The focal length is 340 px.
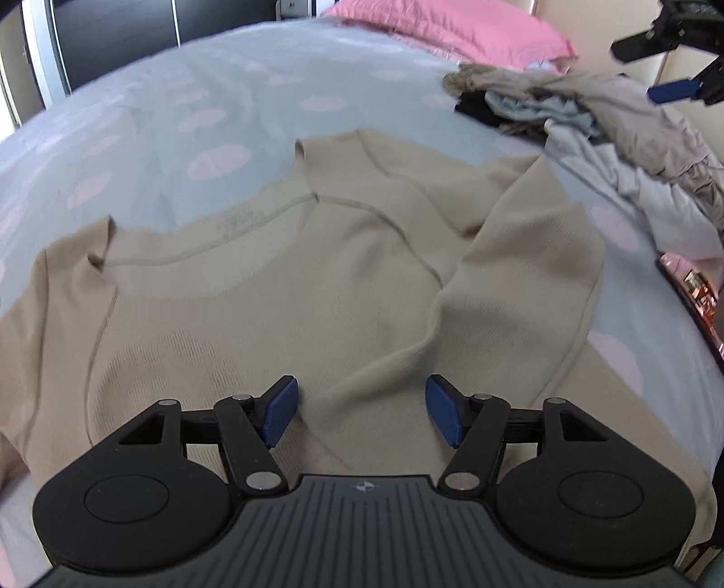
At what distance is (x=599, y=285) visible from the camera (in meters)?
0.208

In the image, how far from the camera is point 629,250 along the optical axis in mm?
258

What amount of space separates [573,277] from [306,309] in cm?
18.0

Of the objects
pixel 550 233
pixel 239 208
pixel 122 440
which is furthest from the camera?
pixel 239 208

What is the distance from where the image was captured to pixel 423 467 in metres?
0.139

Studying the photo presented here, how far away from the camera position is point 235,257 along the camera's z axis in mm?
223

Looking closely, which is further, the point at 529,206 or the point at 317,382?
the point at 529,206

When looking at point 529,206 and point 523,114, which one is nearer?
point 529,206

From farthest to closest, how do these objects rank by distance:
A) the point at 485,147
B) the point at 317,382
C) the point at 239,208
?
the point at 485,147
the point at 239,208
the point at 317,382

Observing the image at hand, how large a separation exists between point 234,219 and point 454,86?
43.9 centimetres

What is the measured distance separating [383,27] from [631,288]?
1.056m

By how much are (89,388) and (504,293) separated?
0.249 m

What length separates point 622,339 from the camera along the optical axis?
0.646 ft

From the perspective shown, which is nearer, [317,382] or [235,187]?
[317,382]

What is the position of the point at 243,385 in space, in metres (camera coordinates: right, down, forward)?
(-0.062, 0.042, 0.160)

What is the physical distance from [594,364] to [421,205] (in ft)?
0.536

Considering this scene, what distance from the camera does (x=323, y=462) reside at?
0.142 metres

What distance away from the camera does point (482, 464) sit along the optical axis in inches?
2.54

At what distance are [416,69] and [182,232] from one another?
55.9 cm

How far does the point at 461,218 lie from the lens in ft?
0.761

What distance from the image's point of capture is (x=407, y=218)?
0.231 meters

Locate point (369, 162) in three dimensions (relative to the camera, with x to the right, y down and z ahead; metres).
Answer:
(0.005, -0.125, 0.287)

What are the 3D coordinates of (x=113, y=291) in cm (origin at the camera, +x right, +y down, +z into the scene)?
(-17.5, -0.7, 18.8)
